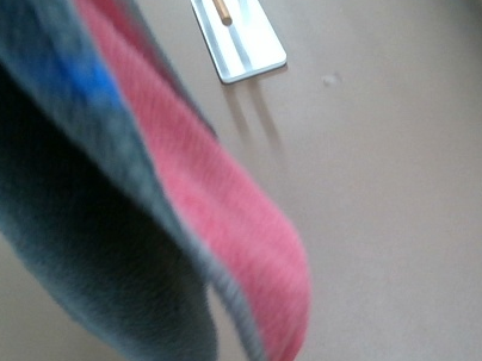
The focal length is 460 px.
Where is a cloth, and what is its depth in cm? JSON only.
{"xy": [32, 68], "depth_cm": 10.0}
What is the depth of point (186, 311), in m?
0.18
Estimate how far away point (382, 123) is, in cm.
61.7
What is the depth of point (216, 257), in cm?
13.5
